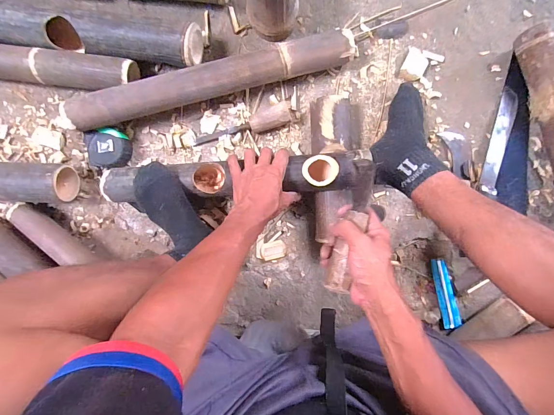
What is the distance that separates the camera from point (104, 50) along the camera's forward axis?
569 millimetres

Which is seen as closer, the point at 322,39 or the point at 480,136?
the point at 322,39

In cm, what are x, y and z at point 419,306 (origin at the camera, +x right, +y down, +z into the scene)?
(29.8, 20.8, 63.4)

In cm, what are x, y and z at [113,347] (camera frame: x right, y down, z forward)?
(-13.6, 11.7, 25.2)

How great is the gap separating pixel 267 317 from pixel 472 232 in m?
0.407

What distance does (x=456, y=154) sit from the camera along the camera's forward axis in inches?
24.25

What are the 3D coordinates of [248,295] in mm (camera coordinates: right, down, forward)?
(-60, 182, 629)

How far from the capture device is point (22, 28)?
0.538 metres

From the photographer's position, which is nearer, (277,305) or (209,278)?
(209,278)

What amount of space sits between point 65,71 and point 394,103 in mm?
623

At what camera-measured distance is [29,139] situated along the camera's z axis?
62.1 centimetres

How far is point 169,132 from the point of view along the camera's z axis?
61.7 cm

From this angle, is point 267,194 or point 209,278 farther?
point 267,194

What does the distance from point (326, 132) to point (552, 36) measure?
0.448 metres

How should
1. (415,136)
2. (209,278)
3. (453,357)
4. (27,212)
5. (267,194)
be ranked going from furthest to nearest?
(27,212) > (415,136) > (267,194) > (453,357) > (209,278)

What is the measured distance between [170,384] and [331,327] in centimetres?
29.2

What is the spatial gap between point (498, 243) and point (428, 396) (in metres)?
0.219

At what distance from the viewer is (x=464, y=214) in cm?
43.7

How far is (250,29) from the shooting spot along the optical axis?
62.0cm

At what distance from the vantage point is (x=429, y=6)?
0.620m

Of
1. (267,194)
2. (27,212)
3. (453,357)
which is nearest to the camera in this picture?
(453,357)

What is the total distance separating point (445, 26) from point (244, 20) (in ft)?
1.359

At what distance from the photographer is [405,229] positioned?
62.0cm
